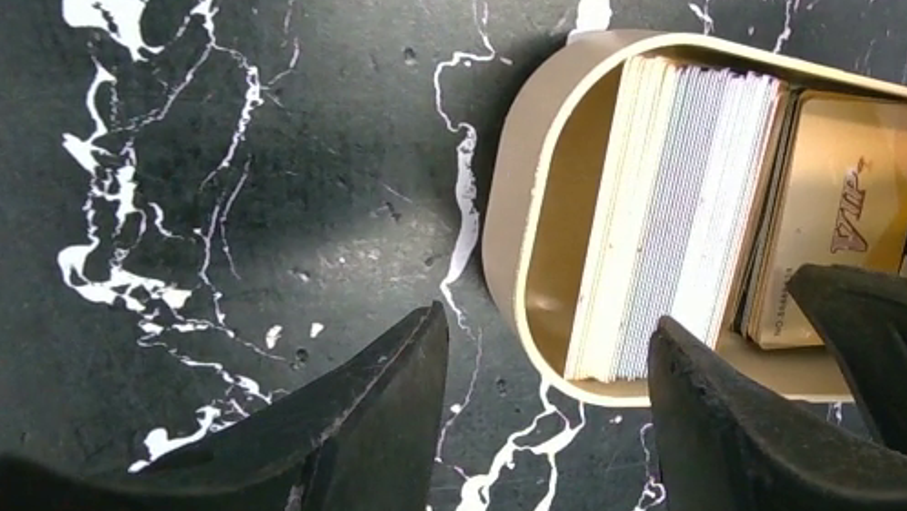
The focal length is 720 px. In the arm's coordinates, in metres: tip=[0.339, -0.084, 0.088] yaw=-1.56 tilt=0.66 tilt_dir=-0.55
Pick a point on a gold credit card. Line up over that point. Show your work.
Gold credit card: pixel (860, 146)
Where the gripper would land: (489, 263)
Error right in the image ≈ 0.129 m
Error up in the image ≈ 0.019 m
Image right, in the arm's axes = (cos(yaw), sin(yaw)) = (cos(-1.56), sin(-1.56)) = (0.011, -1.000)
Image up, in the arm's axes = (-sin(yaw), cos(yaw)) = (1.000, 0.011)
Move = error right × image right + error up × image up = 0.129 × (0.011, -1.000) + 0.019 × (1.000, 0.011) = (0.020, -0.129) m
New position = tip + move = (0.339, -0.084) + (0.020, -0.129) = (0.359, -0.213) m
Length of the move = √(0.020² + (-0.129)²) = 0.131 m
Lined up before the move (within 0.02 m)? 0.131 ≥ 0.02, so no
